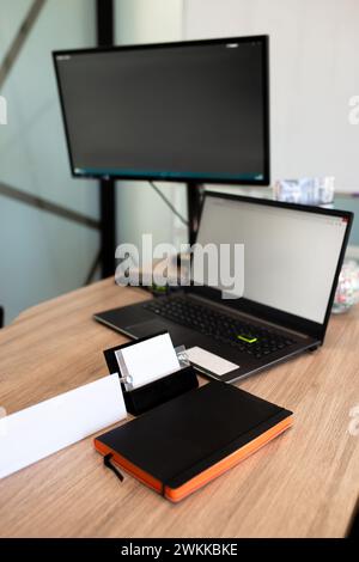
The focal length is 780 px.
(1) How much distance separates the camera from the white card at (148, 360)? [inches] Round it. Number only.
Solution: 46
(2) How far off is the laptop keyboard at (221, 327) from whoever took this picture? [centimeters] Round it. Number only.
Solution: 140
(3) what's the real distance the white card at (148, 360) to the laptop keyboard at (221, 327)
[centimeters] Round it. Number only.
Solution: 26
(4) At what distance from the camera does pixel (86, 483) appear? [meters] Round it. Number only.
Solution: 1.04
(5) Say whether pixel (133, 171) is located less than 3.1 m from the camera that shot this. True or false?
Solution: True.
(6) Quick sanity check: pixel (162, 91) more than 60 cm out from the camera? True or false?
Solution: True.
